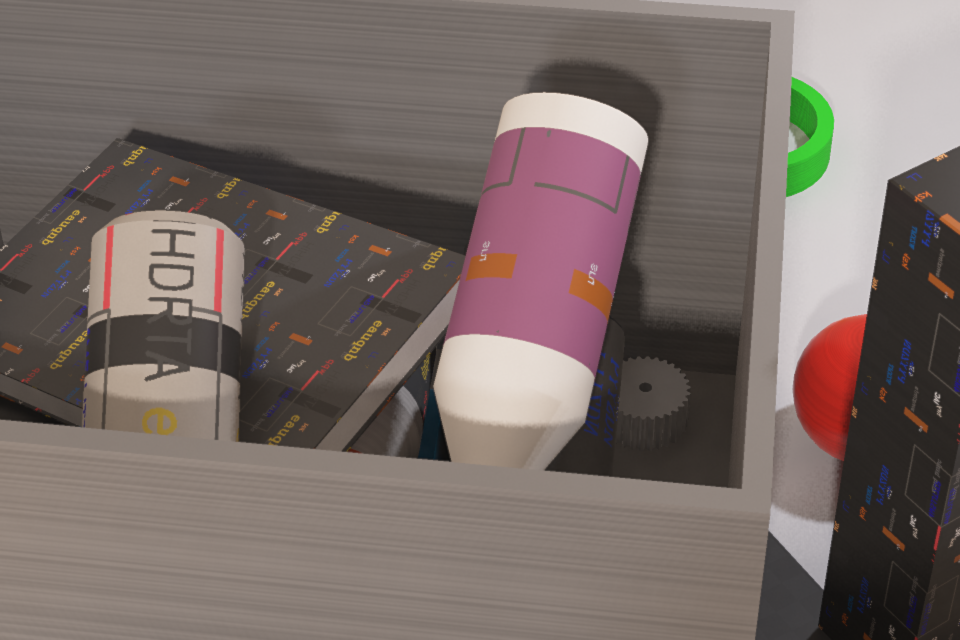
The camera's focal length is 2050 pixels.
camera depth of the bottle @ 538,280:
31 inches
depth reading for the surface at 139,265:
31 inches
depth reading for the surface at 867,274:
44 inches
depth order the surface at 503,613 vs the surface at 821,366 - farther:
The surface at 821,366
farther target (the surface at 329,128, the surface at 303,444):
The surface at 329,128
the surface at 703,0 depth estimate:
51 inches
